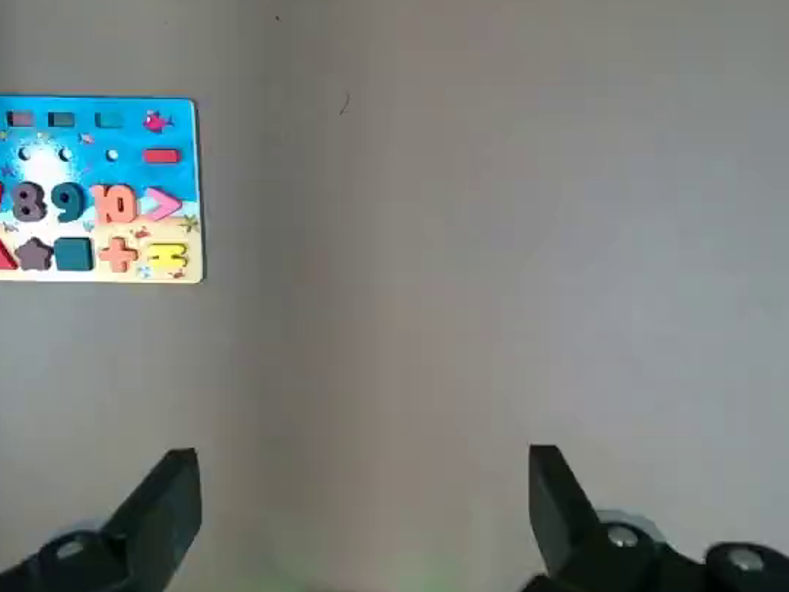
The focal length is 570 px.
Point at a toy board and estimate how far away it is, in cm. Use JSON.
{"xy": [56, 187], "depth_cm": 53.9}
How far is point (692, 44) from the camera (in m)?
0.51
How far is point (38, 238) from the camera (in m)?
0.55
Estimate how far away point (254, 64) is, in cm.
52.2
